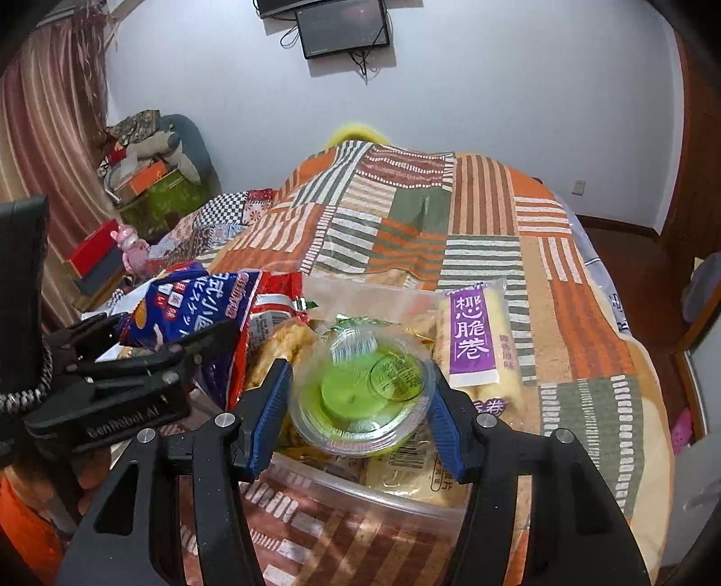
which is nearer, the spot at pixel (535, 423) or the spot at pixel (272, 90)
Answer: spot at pixel (535, 423)
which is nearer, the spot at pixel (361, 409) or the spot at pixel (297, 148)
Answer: spot at pixel (361, 409)
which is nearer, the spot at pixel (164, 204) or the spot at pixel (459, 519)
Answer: spot at pixel (459, 519)
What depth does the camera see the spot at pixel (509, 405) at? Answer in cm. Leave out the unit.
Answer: 9.5
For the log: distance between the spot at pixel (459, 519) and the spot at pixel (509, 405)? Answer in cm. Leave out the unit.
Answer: 5.1
